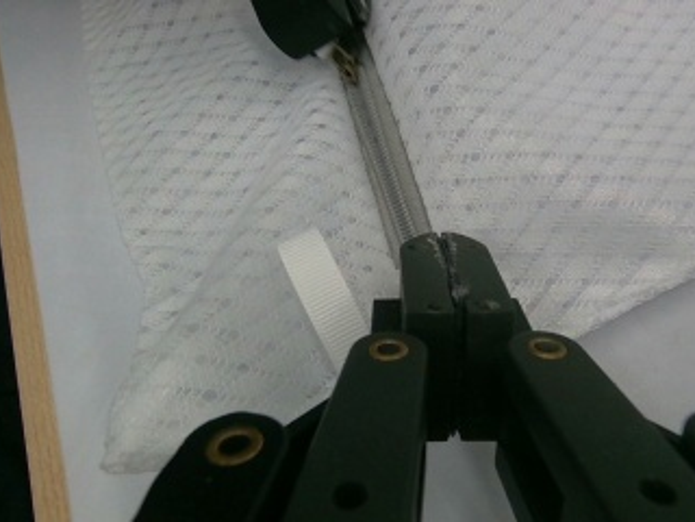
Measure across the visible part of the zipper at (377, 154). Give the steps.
Physical size ≈ 1.1 cm
Endpoints: (363, 159), (404, 147)
Size in the image = √((404 - 363)² + (159 - 147)²) = 43 px
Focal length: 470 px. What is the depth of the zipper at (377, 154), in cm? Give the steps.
Depth = focal length × physical size / size in the image = 470 × 1.1 / 43 = 12.0 cm
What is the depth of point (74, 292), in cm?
13.5
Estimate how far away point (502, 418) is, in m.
0.075
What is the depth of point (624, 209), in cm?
11.6
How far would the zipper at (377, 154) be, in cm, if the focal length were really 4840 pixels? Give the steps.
Depth = focal length × physical size / size in the image = 4840 × 1.1 / 43 = 123.8 cm
